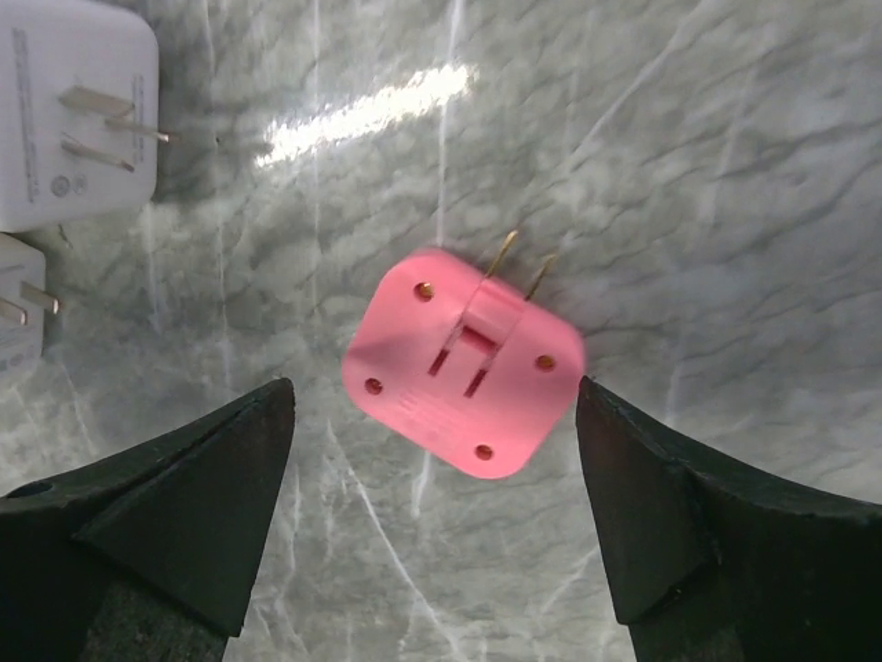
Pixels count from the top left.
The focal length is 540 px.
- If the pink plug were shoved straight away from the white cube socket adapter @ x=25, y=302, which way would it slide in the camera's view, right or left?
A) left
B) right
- B) right
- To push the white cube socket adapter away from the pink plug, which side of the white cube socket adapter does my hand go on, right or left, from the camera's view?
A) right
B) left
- A) right
